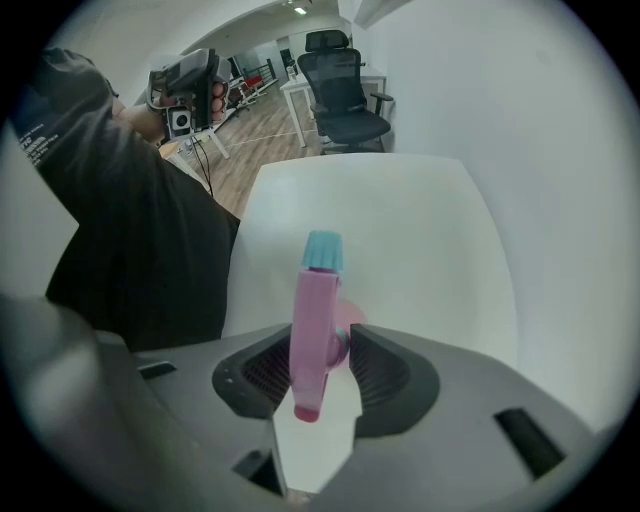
Compute the norm of the vector from the spot at [431, 188] to the spot at [353, 217]. Give it in cm. -> approx 20.4cm
Tell me the distance from the viewpoint to the spot at [307, 130]. Give it in cm. -> It's 182.1cm away.
how far apart the spot at [307, 130] and the spot at [353, 149]
Give it in cm. -> It comes to 105.6cm.
